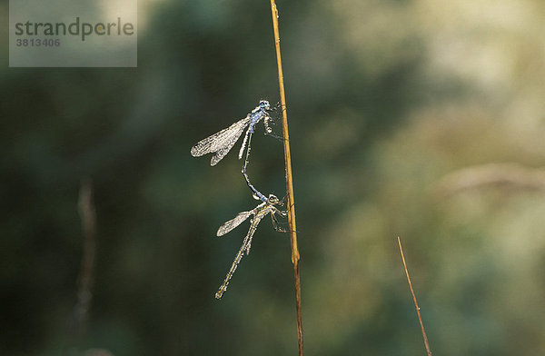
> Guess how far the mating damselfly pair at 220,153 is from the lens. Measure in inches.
around 7.2 inches
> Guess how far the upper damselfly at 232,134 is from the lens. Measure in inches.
around 7.2 inches
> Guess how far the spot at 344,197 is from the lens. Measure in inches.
around 7.4 inches
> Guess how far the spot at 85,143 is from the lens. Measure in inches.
around 7.9 inches
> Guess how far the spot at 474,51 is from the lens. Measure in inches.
around 7.1 inches
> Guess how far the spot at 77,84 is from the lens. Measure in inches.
around 8.0 inches
